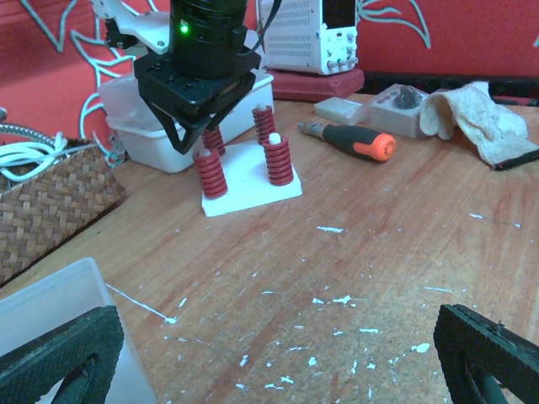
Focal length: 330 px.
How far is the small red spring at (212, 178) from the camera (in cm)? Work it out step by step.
Real size ≈ 5.6 cm
Edges: (203, 150), (218, 196)
Size in pixels = √((218 − 203)² + (196 − 150)²) = 48 px
Distance from the camera = focal length × real size ÷ size in pixels = 330 × 5.6 ÷ 48 = 38.5 cm
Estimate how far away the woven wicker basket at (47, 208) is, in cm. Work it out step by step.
Real size ≈ 7.7 cm
Edges: (24, 182), (65, 239)
Size in pixels = √((65 − 24)² + (239 − 182)²) = 70 px
Distance from the camera = focal length × real size ÷ size in pixels = 330 × 7.7 ÷ 70 = 36.3 cm
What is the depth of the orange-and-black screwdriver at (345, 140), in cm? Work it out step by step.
Real size ≈ 3.5 cm
Edges: (343, 151), (349, 126)
Size in pixels = √((349 − 343)² + (151 − 126)²) = 26 px
Distance from the camera = focal length × real size ÷ size in pixels = 330 × 3.5 ÷ 26 = 44.4 cm
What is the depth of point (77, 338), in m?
0.076
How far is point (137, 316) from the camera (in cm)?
28.6
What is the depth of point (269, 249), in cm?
32.8
